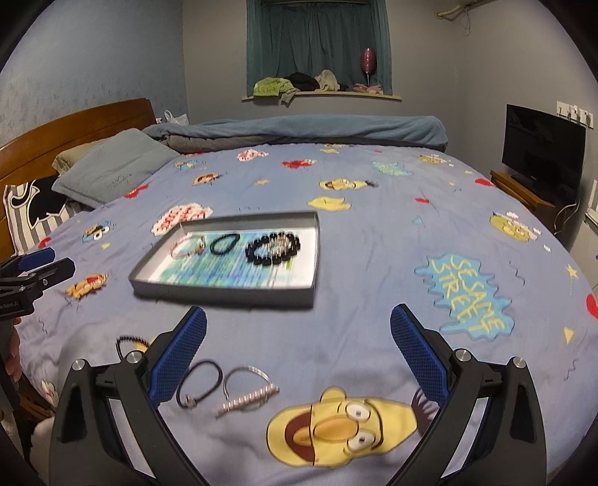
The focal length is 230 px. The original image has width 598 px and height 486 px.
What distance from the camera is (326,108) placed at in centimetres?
201.5

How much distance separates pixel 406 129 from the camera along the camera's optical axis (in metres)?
1.01

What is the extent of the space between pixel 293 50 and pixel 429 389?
3137mm

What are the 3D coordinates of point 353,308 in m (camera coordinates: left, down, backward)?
(-0.068, 0.075, -0.258)

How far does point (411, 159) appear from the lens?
2.680 ft

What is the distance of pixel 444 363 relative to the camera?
6.0 centimetres

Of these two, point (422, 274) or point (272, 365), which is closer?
point (272, 365)

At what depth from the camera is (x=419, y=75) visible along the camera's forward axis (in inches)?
63.05

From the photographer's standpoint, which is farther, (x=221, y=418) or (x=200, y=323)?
(x=221, y=418)

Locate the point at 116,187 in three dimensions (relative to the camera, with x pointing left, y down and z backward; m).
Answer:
(0.734, -0.237, -0.709)

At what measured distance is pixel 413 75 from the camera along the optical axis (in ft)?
5.31

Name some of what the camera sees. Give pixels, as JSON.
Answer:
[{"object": "black cord bracelet", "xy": [199, 385]}]

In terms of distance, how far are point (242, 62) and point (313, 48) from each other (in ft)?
3.12

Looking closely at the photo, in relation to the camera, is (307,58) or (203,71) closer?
(203,71)

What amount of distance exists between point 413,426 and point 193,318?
0.665ft

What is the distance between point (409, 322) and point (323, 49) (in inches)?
123.34

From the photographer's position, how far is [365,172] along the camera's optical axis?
0.69 m

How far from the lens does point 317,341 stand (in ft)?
0.73
